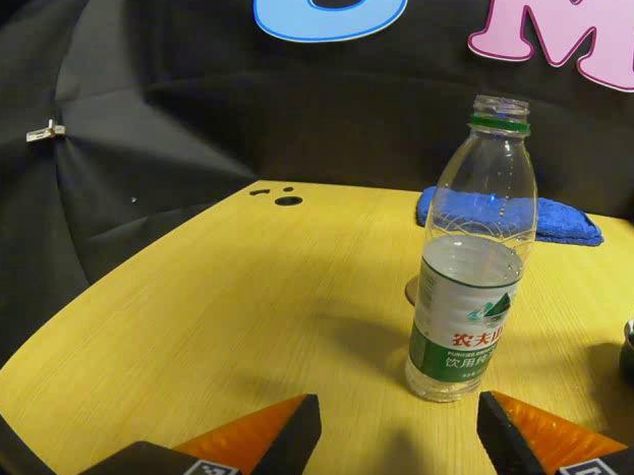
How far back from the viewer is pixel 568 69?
0.369m

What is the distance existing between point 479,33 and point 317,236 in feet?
1.539

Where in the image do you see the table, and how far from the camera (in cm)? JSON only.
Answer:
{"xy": [207, 307], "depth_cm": 34.0}

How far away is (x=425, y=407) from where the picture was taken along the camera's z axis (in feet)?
0.680

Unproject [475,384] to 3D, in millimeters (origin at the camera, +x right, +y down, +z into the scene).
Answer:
(111, 125, 195)

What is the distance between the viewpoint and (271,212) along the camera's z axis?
1.884 feet

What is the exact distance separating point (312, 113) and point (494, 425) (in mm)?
605

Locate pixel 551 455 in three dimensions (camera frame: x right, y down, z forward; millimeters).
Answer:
(71, 84, 63)

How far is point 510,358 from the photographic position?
237 millimetres

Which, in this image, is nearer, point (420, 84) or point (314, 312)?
point (314, 312)

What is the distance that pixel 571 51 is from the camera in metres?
0.341

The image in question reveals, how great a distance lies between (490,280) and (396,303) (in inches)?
7.80

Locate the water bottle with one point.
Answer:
[469, 261]

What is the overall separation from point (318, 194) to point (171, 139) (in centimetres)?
36.3

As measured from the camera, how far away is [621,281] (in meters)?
0.311

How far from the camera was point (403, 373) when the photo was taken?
0.799 feet

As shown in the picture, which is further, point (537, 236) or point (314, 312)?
point (537, 236)

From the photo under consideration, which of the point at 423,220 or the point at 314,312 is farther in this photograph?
the point at 423,220

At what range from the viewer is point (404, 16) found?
41.3 centimetres
